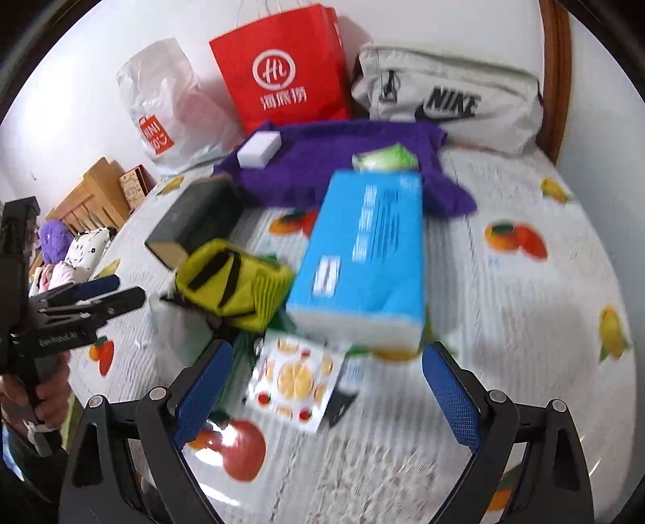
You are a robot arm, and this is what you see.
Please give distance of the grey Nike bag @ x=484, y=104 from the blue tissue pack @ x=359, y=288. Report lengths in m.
about 0.38 meters
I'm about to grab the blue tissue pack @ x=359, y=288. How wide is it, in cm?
about 8 centimeters
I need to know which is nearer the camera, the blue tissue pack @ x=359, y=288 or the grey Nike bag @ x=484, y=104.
the blue tissue pack
